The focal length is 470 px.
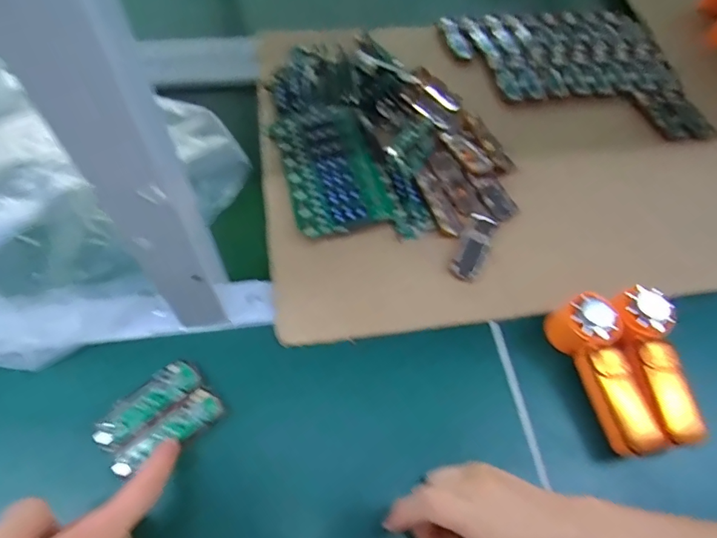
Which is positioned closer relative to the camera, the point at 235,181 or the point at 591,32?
the point at 235,181

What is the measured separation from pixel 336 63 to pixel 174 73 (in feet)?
0.612

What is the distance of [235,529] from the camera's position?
34.9cm

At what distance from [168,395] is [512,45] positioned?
0.589 metres

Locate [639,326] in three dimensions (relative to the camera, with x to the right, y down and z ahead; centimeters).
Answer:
(23.4, 4.8, 38.8)

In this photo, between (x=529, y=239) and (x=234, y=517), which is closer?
(x=234, y=517)

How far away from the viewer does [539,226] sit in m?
0.603

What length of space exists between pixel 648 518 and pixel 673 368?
12.3 cm

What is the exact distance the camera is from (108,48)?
0.500 meters

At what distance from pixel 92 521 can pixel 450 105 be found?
0.518 metres

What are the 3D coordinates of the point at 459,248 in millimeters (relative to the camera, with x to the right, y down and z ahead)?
(99, -20, 457)

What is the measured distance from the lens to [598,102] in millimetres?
579

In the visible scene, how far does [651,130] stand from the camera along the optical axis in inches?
22.08

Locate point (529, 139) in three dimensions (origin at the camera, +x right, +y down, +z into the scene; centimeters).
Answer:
(21.0, -15.9, 57.1)

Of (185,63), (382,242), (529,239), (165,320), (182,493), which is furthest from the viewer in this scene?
(529,239)

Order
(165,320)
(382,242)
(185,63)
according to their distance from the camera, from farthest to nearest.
(185,63) → (382,242) → (165,320)

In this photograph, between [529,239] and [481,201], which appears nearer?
[481,201]

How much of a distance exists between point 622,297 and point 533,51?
0.385m

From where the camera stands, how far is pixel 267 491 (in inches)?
14.31

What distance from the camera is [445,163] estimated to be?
0.508 meters

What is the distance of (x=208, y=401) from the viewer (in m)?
0.370

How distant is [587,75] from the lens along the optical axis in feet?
1.973

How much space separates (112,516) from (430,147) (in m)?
0.439
